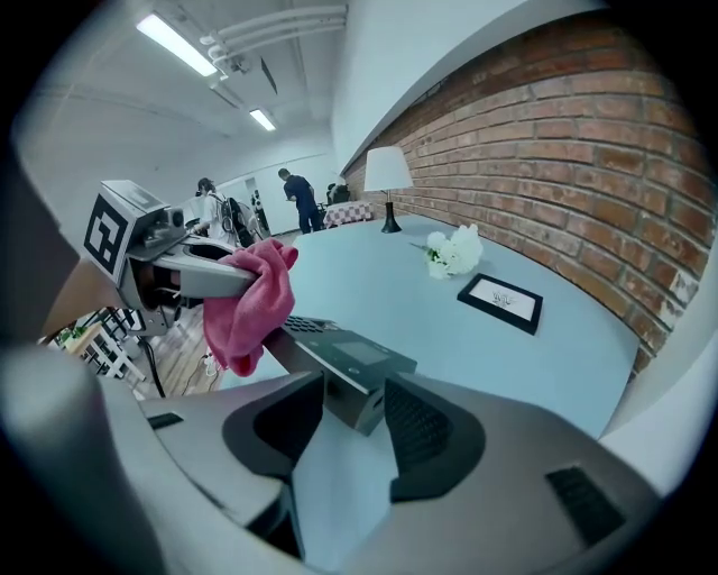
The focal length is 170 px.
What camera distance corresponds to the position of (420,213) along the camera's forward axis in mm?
995

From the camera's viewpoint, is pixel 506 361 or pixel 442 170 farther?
pixel 442 170

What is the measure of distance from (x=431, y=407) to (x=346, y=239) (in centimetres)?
73.8

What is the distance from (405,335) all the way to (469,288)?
6.91 inches

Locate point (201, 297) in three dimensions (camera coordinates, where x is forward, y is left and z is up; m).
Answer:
(0.128, 0.151, -0.012)

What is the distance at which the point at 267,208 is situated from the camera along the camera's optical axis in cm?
409.5

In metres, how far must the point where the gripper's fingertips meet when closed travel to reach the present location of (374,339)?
0.158

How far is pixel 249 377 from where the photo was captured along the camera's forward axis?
0.691 feet

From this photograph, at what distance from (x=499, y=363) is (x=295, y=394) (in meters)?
0.250

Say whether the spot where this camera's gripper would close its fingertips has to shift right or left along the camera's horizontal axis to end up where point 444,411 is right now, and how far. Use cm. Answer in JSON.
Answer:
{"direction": "right", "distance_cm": 4.3}

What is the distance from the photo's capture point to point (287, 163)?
3673 mm

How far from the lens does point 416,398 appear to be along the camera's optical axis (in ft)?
0.239

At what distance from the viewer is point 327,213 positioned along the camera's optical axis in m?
1.990

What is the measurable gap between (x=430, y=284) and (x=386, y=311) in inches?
5.08

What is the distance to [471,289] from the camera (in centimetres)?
30.2

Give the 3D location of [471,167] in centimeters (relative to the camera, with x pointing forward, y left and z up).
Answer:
(50.3, -44.1, 45.4)

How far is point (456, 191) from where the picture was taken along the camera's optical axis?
0.634 m

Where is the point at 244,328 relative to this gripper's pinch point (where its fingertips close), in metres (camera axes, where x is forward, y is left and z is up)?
(0.032, 0.100, 0.012)

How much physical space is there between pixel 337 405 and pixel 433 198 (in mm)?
995

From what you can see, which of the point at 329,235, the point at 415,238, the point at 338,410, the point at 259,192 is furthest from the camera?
the point at 259,192

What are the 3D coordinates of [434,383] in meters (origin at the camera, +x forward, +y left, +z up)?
(0.084, -0.044, -0.057)

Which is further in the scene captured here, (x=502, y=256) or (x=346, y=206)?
(x=346, y=206)

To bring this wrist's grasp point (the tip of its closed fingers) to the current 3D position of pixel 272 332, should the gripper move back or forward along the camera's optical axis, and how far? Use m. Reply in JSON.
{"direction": "forward", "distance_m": 0.052}

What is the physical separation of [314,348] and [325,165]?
501.9cm

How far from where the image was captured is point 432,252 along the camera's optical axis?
1.349ft

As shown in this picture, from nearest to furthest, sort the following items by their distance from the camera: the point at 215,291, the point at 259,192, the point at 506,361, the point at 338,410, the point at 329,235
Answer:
the point at 338,410
the point at 215,291
the point at 506,361
the point at 329,235
the point at 259,192

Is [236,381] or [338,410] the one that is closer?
[338,410]
